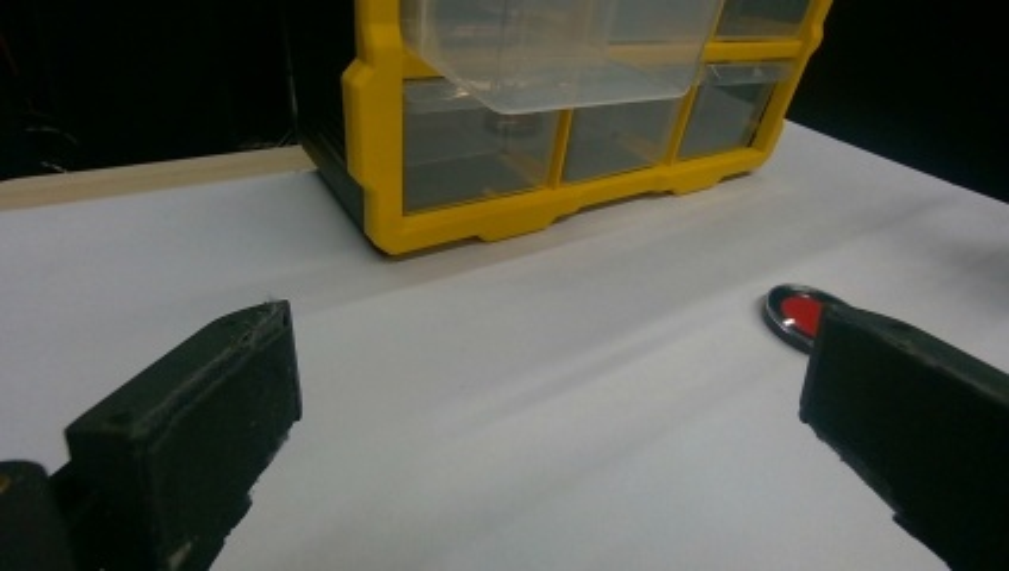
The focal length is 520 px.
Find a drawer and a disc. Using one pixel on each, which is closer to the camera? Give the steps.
Drawer: pixel (560, 55), depth ≈ 20.7 cm
Disc: pixel (796, 315), depth ≈ 30.9 cm
Compare the depths: 20.7 < 30.9
Closer to the camera: drawer
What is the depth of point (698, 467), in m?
0.228
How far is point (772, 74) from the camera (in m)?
0.426
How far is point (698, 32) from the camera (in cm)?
23.3
